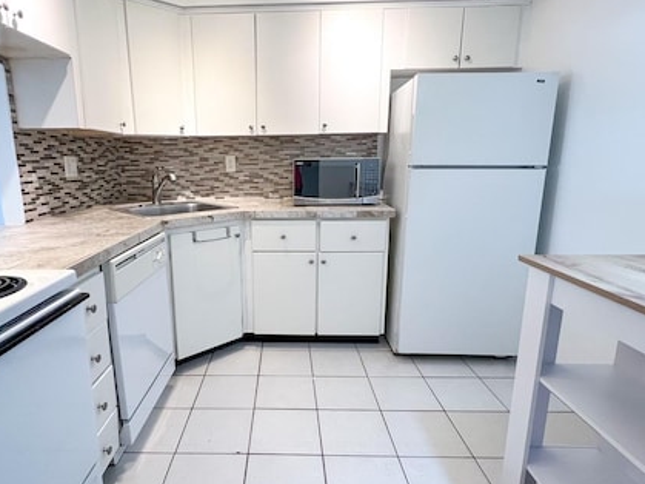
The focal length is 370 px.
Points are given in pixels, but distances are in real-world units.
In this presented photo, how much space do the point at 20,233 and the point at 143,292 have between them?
55 cm

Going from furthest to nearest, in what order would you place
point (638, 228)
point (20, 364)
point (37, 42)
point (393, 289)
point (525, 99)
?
point (393, 289) → point (525, 99) → point (638, 228) → point (37, 42) → point (20, 364)

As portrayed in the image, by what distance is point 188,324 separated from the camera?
2014 millimetres

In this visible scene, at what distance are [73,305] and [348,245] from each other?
1.60 metres

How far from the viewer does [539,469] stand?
1302 millimetres

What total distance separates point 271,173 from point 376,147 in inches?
30.3

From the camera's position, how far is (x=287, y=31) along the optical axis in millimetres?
2275

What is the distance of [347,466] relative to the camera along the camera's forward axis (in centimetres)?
153

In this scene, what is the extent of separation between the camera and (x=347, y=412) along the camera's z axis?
6.01 ft

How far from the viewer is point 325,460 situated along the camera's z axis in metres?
1.54

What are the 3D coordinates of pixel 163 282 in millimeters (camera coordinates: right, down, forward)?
(-792, 200, 1761)

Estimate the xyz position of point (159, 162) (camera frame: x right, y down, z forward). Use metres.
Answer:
(-1.19, -0.57, 2.56)

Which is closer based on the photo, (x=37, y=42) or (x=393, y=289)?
(x=37, y=42)

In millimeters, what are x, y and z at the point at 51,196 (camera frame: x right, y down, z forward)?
(-1446, -242, 1811)

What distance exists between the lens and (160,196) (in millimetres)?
2513

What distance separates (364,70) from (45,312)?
218 centimetres

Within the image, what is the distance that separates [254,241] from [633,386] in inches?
66.8

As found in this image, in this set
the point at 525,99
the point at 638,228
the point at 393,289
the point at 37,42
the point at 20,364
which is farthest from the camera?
the point at 393,289

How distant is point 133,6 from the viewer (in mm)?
1952

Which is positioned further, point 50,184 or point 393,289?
point 393,289

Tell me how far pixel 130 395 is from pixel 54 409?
1.98 ft

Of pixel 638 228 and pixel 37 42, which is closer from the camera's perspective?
pixel 37 42

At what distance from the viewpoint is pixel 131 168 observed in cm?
253
